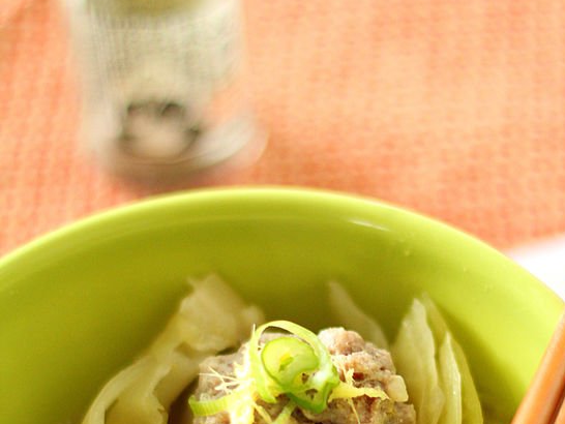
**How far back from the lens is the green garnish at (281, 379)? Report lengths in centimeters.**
I'd say 38.5 cm.

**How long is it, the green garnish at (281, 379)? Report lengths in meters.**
Roughly 0.042 m at its longest.

